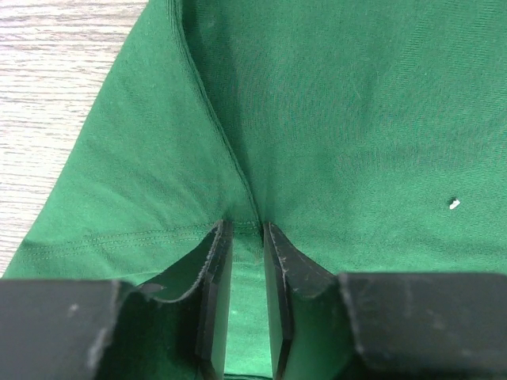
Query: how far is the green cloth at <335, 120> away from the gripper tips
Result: ~64 mm.
